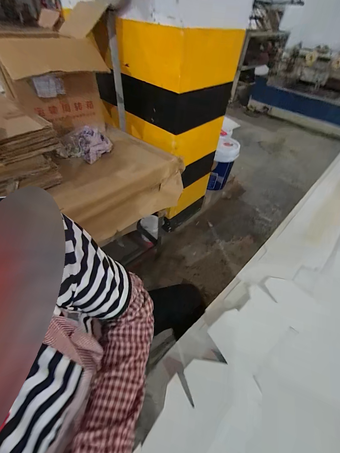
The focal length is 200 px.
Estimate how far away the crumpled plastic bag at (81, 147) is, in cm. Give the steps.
Edge pixels: (57, 147), (112, 147)
Real size: about 24.2 cm
Apparent size = 112 - 57 = 55 px
Distance from the camera = focal length * real size / apparent size = 200 * 24.2 / 55 = 88.0 cm
